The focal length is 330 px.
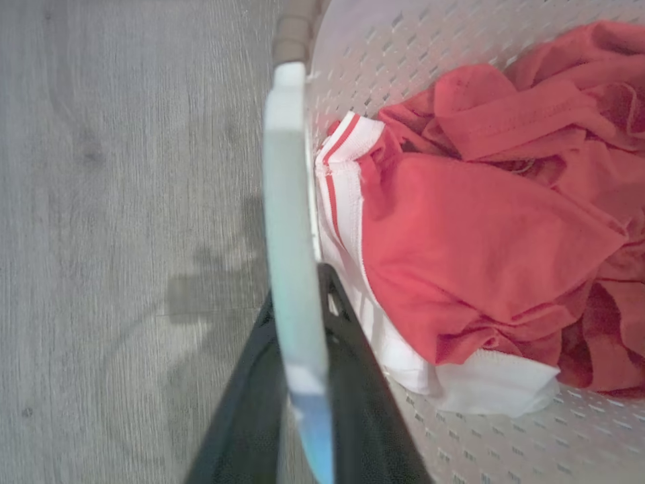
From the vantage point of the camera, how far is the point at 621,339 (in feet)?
0.62

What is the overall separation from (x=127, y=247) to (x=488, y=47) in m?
0.33

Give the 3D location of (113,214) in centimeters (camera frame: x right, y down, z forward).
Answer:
(-20.6, -2.7, 31.8)

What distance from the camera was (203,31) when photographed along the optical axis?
1.112 feet

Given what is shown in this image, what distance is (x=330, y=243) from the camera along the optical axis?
166mm

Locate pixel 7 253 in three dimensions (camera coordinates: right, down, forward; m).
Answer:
(-0.307, 0.012, 0.306)

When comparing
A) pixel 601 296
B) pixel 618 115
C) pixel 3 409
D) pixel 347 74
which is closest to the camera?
pixel 347 74

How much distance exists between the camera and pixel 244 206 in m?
0.33

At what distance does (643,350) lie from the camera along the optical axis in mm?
186

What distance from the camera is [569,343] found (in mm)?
203

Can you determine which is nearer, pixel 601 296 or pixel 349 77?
pixel 349 77

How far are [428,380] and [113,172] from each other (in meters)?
0.33

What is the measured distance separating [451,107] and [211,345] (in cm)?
28.7

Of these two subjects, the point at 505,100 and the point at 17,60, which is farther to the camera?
the point at 17,60

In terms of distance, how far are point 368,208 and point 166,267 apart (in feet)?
0.77

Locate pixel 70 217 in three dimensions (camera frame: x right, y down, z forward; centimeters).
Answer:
(-24.8, -2.4, 31.4)

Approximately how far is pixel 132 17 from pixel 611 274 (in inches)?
18.97

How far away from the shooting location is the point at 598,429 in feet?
0.59

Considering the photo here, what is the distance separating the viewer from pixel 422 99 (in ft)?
0.60

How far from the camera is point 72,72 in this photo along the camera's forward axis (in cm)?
32.2

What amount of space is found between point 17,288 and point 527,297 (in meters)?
0.42

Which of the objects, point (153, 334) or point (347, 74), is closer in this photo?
point (347, 74)

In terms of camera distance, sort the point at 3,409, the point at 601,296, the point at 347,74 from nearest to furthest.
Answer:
1. the point at 347,74
2. the point at 601,296
3. the point at 3,409
